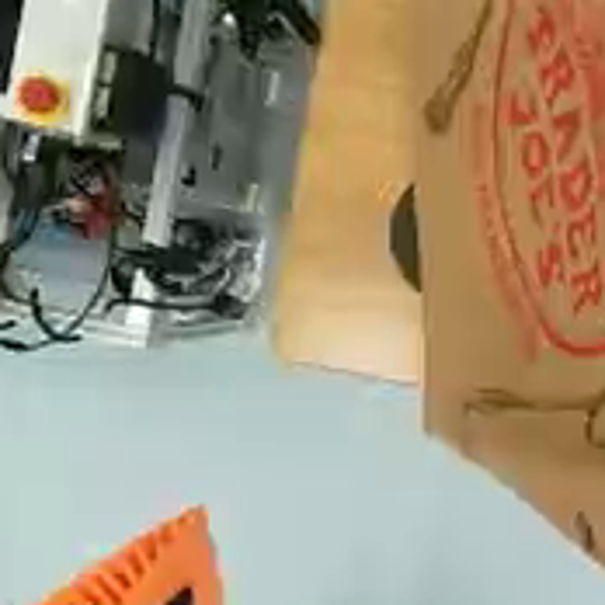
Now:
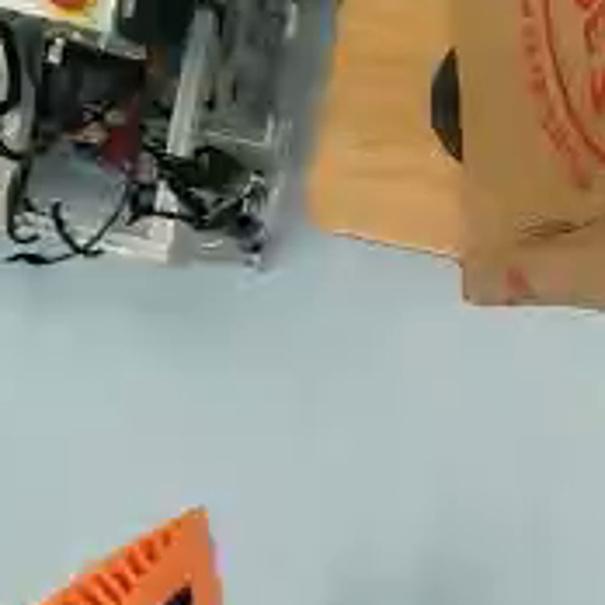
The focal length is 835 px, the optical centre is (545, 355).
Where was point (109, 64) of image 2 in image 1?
[85, 154]
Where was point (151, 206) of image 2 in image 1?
[129, 293]
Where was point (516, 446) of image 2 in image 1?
[501, 501]
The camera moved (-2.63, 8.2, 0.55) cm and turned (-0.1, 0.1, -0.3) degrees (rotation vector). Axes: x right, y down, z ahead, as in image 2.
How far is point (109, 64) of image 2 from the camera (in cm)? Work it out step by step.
Match in image 1: (85, 154)
Lens distortion: small
Without the rotation = (85, 154) rotated by (0.1, -0.1, 0.3) degrees = (84, 150)
Shift in y = 150 - 64 = 86 px
Pixels from centre = 150 - 355 = -205 px
Depth = (focal length × move down - pixels from centre × move ahead) / shift = (835 × 8.2 - (-205) × 0.55) / 86 = (6847 - (-112.75)) / 86 = 6959.75 / 86 = 80.9 cm
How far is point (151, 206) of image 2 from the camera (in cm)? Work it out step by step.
Match in image 1: (129, 293)
Lens distortion: small
Without the rotation = (129, 293) rotated by (0.1, -0.1, 0.3) degrees = (127, 289)
Shift in y = 289 - 206 = 83 px
Pixels from centre = 289 - 355 = -66 px
Depth = (focal length × move down - pixels from centre × move ahead) / shift = (835 × 8.2 - (-66) × 0.55) / 83 = (6847 - (-36.3)) / 83 = 6883.3 / 83 = 82.9 cm
